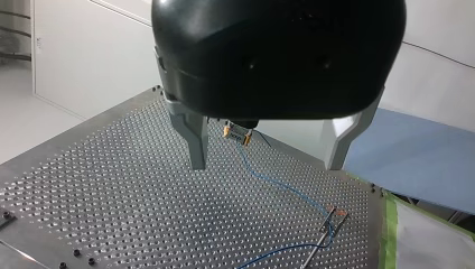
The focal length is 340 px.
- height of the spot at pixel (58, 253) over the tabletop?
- 0.000 m
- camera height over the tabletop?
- 0.524 m
